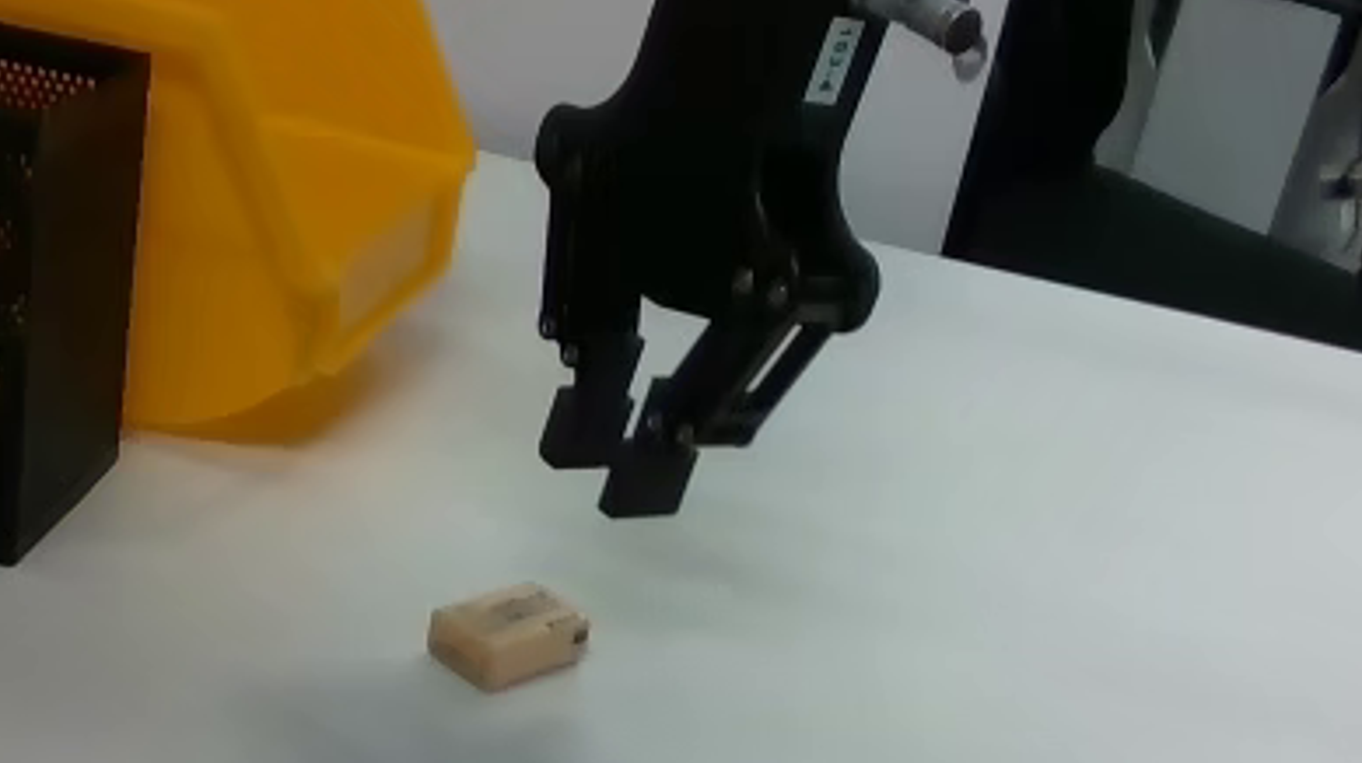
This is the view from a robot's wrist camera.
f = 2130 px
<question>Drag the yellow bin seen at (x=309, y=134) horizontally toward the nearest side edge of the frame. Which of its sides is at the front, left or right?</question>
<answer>left</answer>
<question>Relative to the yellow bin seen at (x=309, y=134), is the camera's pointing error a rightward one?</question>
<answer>yes</answer>
